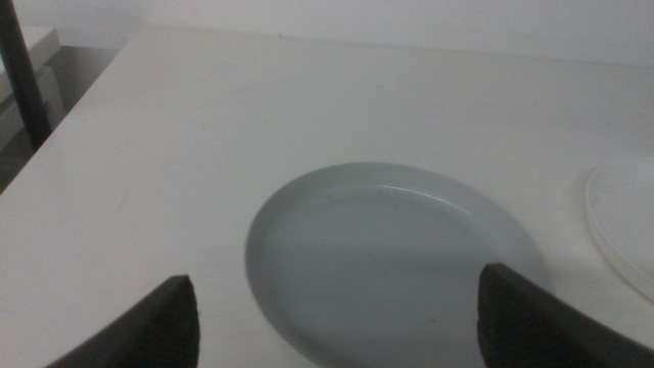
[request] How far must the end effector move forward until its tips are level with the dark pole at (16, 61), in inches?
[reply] 11.0 inches.
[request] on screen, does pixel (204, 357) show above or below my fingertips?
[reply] Below.
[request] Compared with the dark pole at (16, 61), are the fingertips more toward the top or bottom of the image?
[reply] Bottom.
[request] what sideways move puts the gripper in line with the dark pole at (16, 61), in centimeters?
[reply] Left: 24.8 centimeters.
